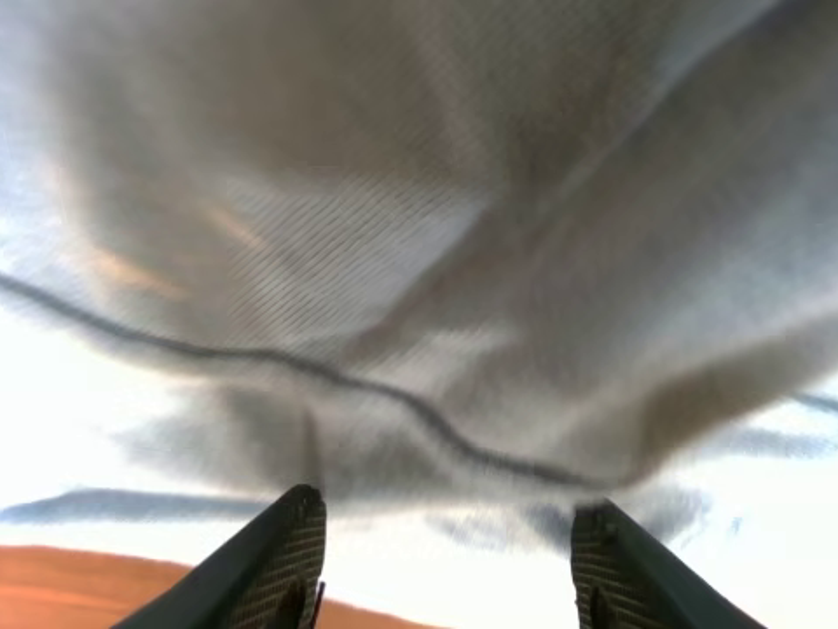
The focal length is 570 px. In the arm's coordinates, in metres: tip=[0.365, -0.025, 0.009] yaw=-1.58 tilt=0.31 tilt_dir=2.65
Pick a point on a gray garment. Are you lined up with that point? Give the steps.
Gray garment: at (557, 221)
Spot straight below the gripper: (459, 451)
Error right in the picture ≈ 0.012 m
Error up in the picture ≈ 0.050 m
Picture right, in the arm's axes = (cos(yaw), sin(yaw)) = (cos(-1.58), sin(-1.58)) = (-0.009, -1.000)
Picture up, in the arm's axes = (-sin(yaw), cos(yaw)) = (1.000, -0.009)
Move = error right × picture right + error up × picture up = 0.012 × (-0.009, -1.000) + 0.050 × (1.000, -0.009) = (0.050, -0.012) m
Target = tip + move = (0.365, -0.025) + (0.050, -0.012) = (0.415, -0.037) m
Distance to move = √(0.050² + (-0.012)²) = 0.051 m
Lined up (within 0.02 m)? 0.051 ≥ 0.02, so no
